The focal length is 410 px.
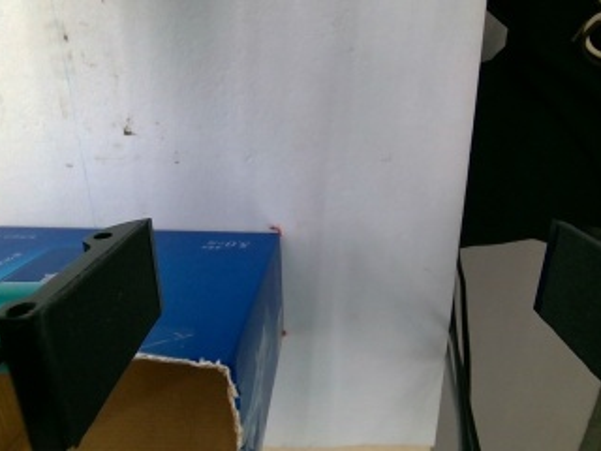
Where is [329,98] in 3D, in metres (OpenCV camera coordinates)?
(0.021, -0.091, 0.292)

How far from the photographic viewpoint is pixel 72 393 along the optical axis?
6.6 centimetres

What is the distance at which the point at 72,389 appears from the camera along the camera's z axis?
2.62 inches

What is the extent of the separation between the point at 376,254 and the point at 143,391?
200mm

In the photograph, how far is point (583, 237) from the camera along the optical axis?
0.270 ft

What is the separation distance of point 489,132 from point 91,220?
1.222 feet

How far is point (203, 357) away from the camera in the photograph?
0.18m

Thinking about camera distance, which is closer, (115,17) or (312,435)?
(115,17)

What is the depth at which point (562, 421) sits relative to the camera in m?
1.05

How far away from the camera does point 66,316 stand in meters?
0.07

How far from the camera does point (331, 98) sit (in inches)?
11.51

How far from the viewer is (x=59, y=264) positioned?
0.27 meters

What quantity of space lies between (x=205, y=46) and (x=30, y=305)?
0.870 ft

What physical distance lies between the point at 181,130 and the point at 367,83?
0.463 ft

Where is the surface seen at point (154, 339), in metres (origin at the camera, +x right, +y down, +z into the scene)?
(-0.069, 0.054, 0.194)

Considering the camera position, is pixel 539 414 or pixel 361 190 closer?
pixel 361 190

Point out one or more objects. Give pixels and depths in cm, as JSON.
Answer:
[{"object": "torn-open blue carton", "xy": [213, 282], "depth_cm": 24.9}]

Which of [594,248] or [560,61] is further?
[560,61]
